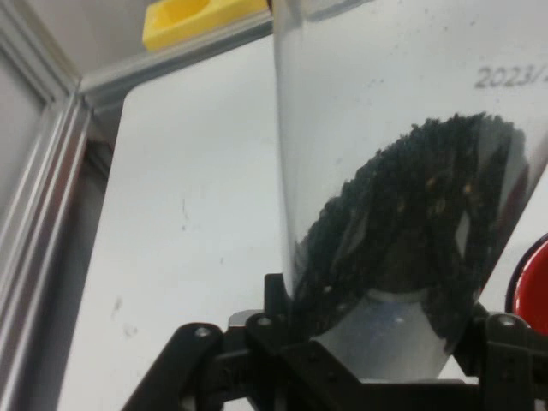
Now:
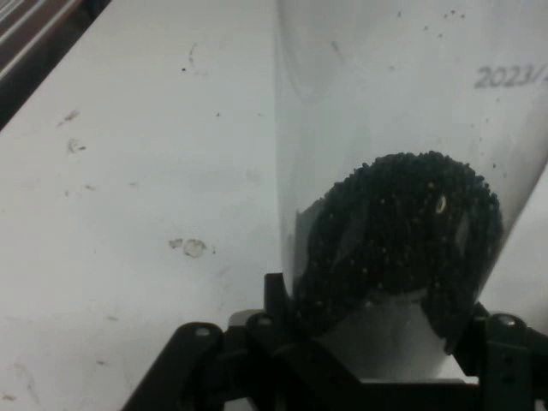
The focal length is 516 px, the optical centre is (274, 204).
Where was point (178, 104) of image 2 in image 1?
[190, 262]
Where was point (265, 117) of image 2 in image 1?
[256, 250]
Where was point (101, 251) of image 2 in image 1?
out of view
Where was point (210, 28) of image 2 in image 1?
[189, 178]
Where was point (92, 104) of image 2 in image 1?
[129, 289]
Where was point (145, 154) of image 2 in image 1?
[182, 319]
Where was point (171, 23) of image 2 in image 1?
[159, 185]
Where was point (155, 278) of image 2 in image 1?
out of view
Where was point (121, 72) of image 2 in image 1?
[138, 249]
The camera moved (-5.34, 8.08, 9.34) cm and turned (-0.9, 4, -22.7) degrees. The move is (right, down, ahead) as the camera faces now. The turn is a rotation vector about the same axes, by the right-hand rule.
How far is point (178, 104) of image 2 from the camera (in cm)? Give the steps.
Match in image 1: (190, 262)
Lens distortion: small
Without the rotation = (190, 262) rotated by (0.9, -4, 22.7) degrees = (139, 210)
Disparity in y = 210 − 104 = 106 px
Pixels from centre = 210 − 204 = 6 px
Depth = (focal length × move down − pixels from centre × move ahead) ÷ disparity = (516 × 8.08 − 6 × 9.34) ÷ 106 = (4169.28 − 56.04) ÷ 106 = 4113.24 ÷ 106 = 38.8 cm
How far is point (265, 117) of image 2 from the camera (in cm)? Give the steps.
Match in image 1: (256, 250)
Lens distortion: small
Without the rotation = (256, 250) rotated by (0.9, -4, 22.7) degrees = (206, 225)
Disparity in y = 225 − 117 = 108 px
Pixels from centre = 225 − 204 = 21 px
Depth = (focal length × move down − pixels from centre × move ahead) ÷ disparity = (516 × 8.08 − 21 × 9.34) ÷ 108 = (4169.28 − 196.14) ÷ 108 = 3973.14 ÷ 108 = 36.8 cm
